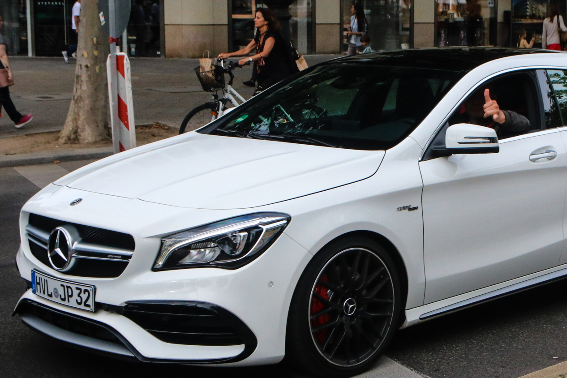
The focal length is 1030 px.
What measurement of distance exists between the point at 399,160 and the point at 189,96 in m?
14.8

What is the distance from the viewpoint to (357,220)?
488 cm

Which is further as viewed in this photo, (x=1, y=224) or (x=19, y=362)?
(x=1, y=224)

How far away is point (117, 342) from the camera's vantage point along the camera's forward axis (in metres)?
4.74

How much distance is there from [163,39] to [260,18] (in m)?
17.5

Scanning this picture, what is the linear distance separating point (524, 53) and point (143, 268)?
286cm

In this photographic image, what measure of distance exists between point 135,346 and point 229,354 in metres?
0.41

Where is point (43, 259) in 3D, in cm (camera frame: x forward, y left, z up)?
(513, 115, -34)

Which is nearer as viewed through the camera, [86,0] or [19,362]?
[19,362]

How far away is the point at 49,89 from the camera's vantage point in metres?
21.1

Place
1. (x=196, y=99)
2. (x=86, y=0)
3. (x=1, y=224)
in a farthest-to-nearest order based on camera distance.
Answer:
(x=196, y=99) > (x=86, y=0) > (x=1, y=224)

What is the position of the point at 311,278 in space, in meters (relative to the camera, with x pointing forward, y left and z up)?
(4.76, -0.13, -0.41)

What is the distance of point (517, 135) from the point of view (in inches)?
229

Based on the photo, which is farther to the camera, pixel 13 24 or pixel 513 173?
pixel 13 24

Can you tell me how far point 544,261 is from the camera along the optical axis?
5.90m

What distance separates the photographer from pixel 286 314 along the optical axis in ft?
15.5

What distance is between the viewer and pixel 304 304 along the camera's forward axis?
475 cm

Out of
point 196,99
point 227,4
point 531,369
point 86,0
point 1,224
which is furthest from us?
point 227,4

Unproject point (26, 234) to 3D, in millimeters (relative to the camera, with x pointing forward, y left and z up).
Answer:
(5349, 1279, -225)

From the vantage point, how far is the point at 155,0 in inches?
1163

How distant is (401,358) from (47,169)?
7.71 metres

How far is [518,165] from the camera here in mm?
5688

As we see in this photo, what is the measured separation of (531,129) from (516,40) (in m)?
28.3
